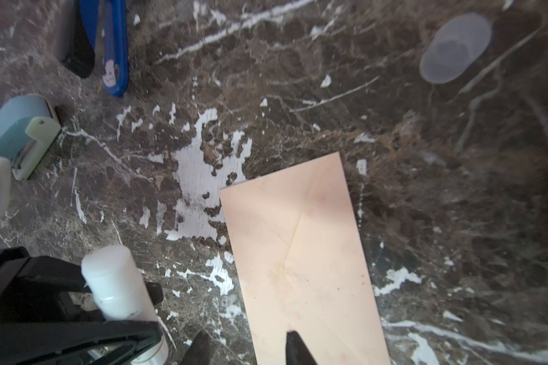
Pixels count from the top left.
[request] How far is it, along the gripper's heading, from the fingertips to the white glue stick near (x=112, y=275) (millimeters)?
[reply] ~24mm
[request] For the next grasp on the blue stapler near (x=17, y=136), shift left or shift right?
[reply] left
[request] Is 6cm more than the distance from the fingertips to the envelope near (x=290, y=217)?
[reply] no
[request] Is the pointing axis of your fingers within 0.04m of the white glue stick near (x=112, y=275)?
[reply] no
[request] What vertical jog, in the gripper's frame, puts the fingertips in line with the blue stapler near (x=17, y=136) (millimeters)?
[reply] 22mm up
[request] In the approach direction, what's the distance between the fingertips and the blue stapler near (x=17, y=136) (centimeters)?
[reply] ~24.9cm
